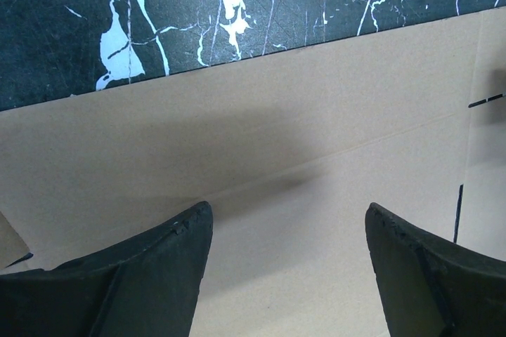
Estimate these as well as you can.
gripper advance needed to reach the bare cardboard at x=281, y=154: 25 mm
